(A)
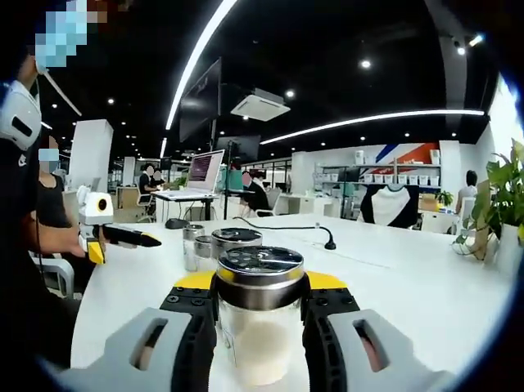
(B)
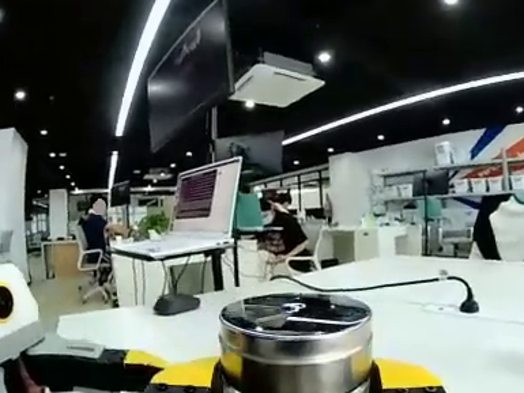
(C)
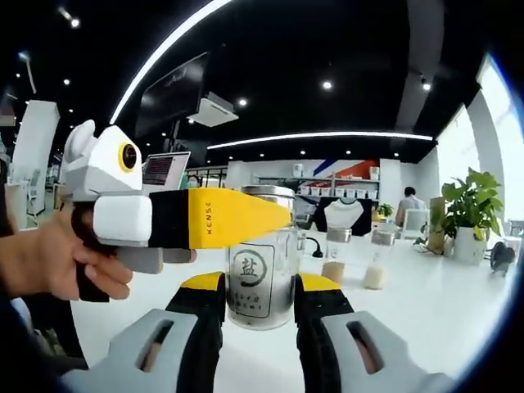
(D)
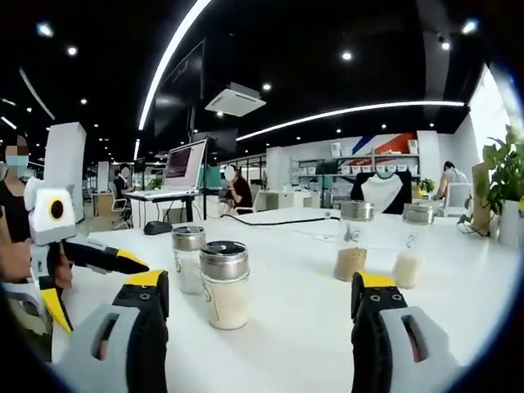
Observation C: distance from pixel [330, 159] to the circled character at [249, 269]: 5.61 m
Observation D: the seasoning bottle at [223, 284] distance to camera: 0.13 m
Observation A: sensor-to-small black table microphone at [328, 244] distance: 0.47 m
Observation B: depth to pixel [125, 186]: 4.03 m
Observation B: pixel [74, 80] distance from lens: 3.03 m
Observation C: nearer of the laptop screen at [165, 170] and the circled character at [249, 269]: The circled character
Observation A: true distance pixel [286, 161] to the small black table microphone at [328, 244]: 5.55 m
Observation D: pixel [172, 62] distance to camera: 1.91 m
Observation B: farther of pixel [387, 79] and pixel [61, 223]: Pixel [61, 223]
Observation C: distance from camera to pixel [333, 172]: 4.95 m
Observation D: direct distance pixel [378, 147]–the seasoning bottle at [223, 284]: 5.48 m
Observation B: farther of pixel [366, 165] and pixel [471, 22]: Pixel [366, 165]
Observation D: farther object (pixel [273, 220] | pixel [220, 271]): Pixel [273, 220]
